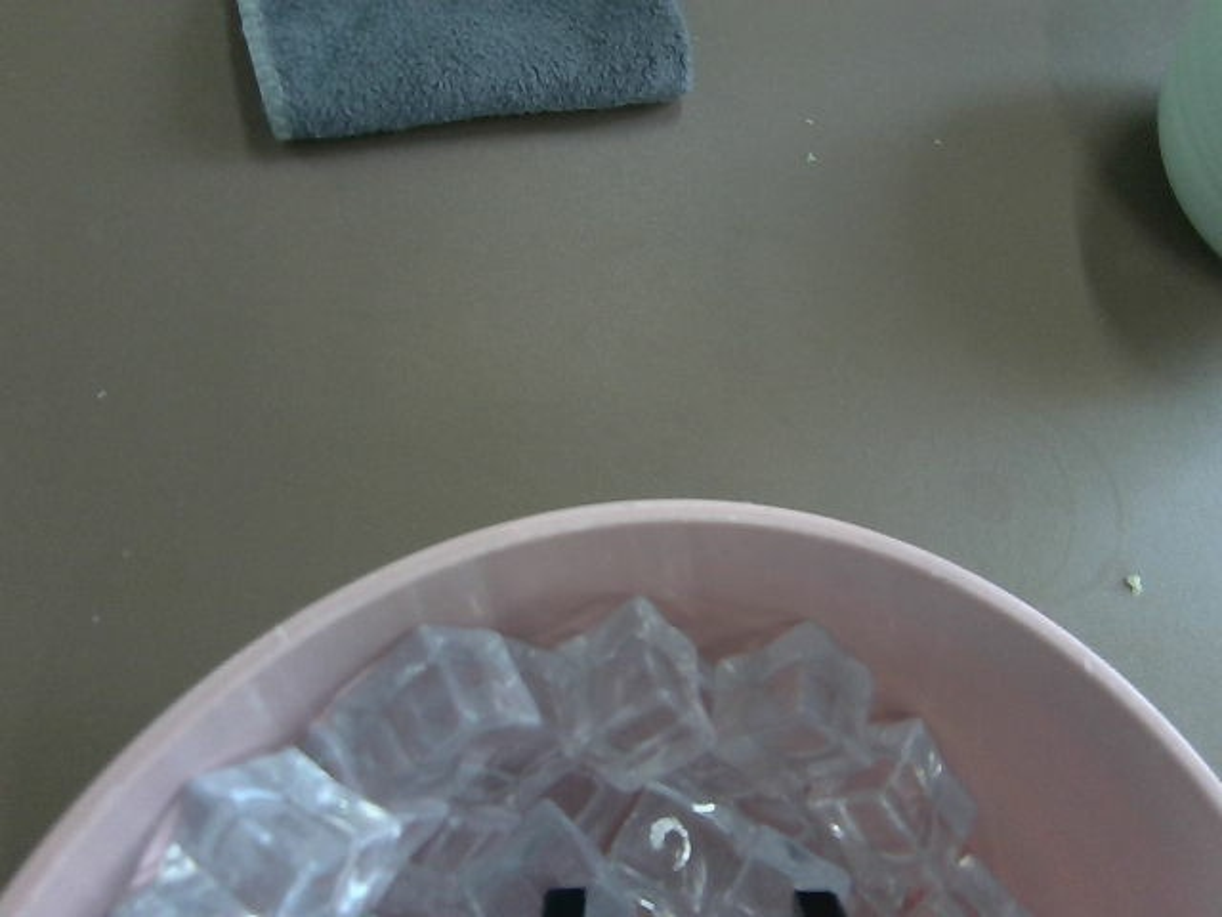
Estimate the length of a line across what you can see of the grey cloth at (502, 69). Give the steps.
Real size ≈ 12.1 cm
Endpoints: (254, 69), (688, 69)
Size in the image = 688 − 254 = 434 px
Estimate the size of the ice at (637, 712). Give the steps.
Real size ≈ 2.8 cm
Endpoints: (596, 629), (667, 771)
Size in the image = √((667 − 596)² + (771 − 629)²) = 159 px
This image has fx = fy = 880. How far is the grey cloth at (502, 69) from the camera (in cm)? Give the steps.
Depth = focal length × real size / size in the image = 880 × 12.1 / 434 = 24.5 cm
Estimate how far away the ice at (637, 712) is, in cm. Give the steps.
Depth = focal length × real size / size in the image = 880 × 2.8 / 159 = 15.5 cm
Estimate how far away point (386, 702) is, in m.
0.138
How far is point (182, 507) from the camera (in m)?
0.212
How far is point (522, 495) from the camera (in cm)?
22.9
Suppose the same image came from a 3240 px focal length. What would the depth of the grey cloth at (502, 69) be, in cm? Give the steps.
Depth = focal length × real size / size in the image = 3240 × 12.1 / 434 = 90.3 cm
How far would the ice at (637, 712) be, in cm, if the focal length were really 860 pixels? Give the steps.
Depth = focal length × real size / size in the image = 860 × 2.8 / 159 = 15.1 cm
